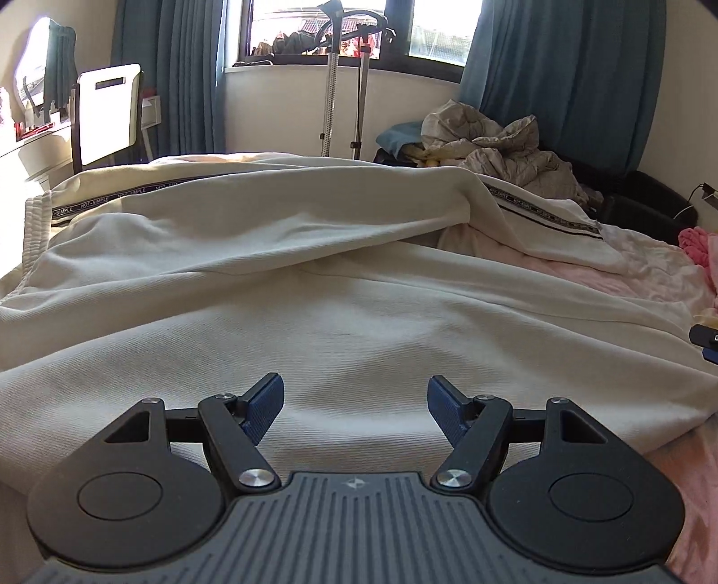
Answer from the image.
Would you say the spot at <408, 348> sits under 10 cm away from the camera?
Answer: No
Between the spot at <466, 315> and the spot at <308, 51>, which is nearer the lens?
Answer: The spot at <466, 315>
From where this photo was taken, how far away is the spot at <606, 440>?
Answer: 6.3 cm
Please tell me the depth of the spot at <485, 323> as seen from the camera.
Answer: 25.7 cm
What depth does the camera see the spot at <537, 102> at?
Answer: 127.8 cm
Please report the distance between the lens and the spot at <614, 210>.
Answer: 94.2 cm
